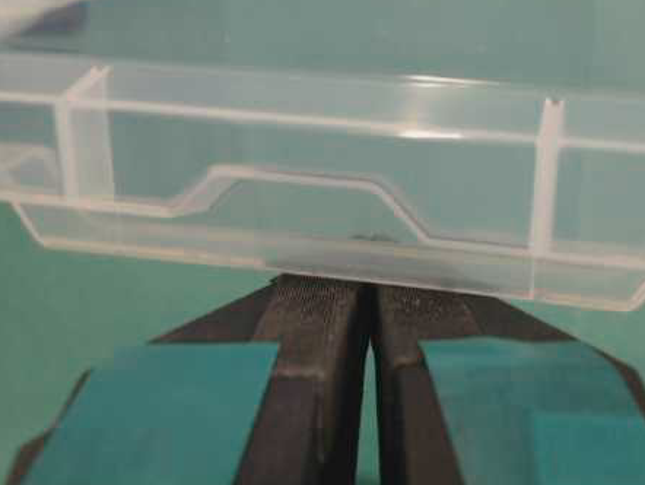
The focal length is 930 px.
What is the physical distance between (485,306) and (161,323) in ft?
0.833

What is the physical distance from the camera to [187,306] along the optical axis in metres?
0.347

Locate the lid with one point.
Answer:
[340, 189]

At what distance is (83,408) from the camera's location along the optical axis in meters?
0.077

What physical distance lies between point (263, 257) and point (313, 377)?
0.039 meters

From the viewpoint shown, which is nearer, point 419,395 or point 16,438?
point 419,395

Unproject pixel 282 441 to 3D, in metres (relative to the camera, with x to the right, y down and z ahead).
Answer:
(-0.003, 0.016, 0.074)

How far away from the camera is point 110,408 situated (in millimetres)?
78

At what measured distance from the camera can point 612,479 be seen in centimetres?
6.6

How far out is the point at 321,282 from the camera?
11.6 cm

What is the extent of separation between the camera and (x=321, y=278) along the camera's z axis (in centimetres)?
11.9

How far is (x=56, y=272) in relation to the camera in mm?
353

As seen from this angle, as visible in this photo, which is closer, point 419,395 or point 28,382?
point 419,395

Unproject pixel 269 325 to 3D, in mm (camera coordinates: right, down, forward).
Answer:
(-6, 9, 99)

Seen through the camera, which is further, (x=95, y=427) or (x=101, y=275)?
(x=101, y=275)

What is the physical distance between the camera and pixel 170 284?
0.347 meters
